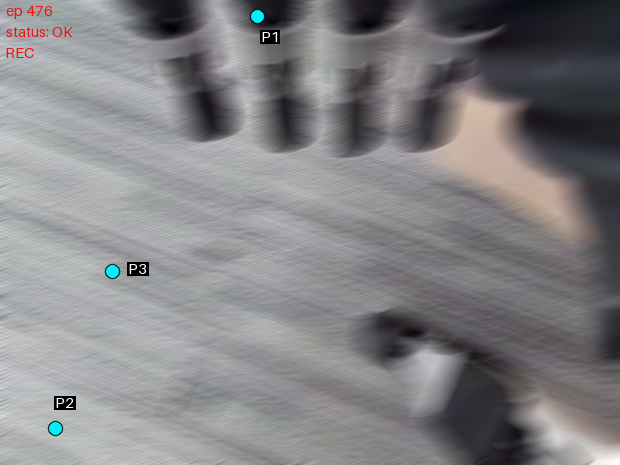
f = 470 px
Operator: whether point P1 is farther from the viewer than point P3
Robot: Nope
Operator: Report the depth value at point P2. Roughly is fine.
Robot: Around 22 inches
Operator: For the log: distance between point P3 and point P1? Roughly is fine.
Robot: Around 20 inches
